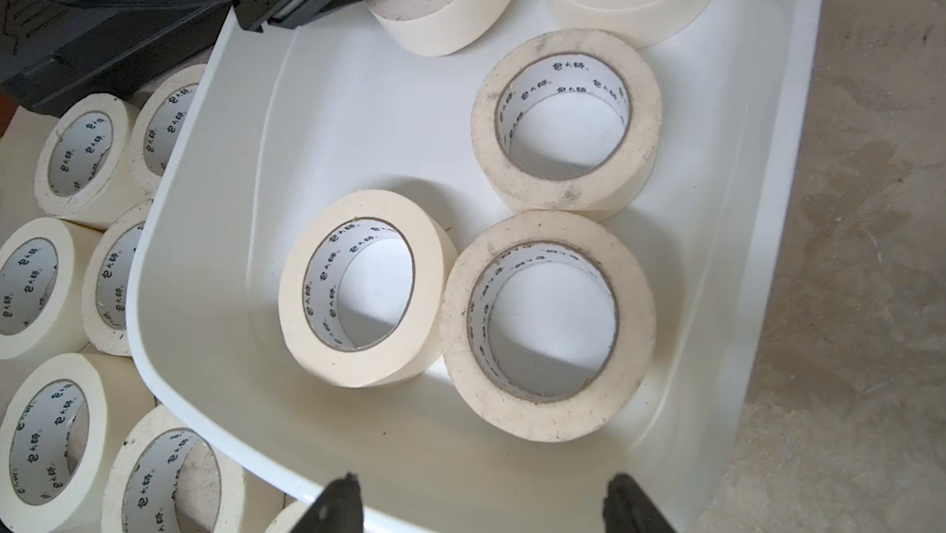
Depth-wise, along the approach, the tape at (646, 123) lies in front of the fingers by 0.187 meters.
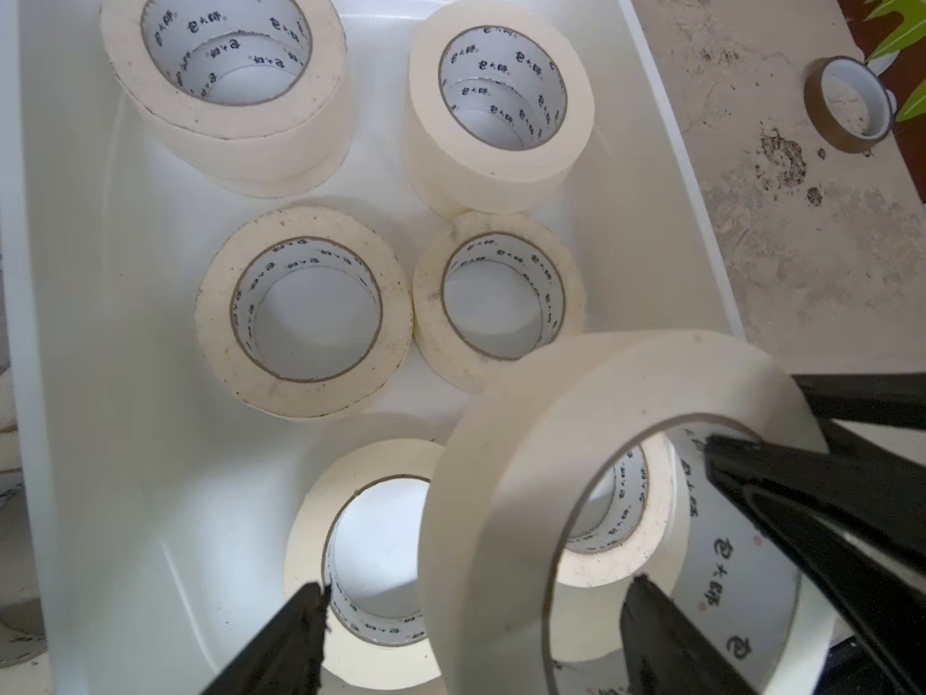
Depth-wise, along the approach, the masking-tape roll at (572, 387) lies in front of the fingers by 0.013 meters.
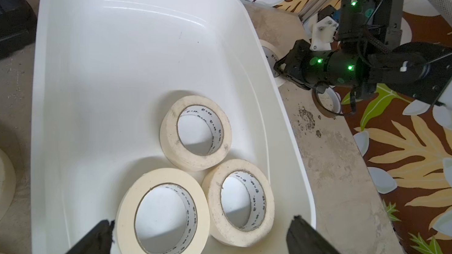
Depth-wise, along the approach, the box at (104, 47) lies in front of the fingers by 0.292 meters.
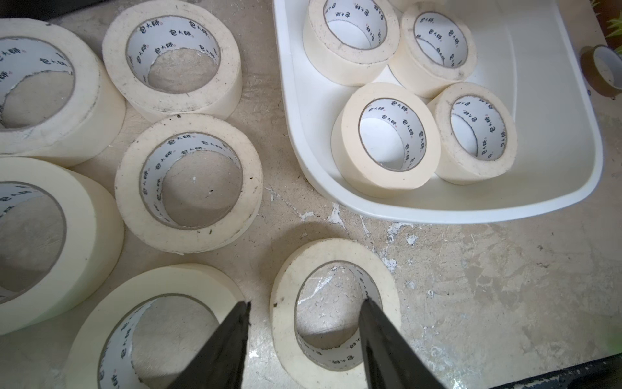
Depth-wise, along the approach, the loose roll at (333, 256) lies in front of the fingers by 0.085 meters.
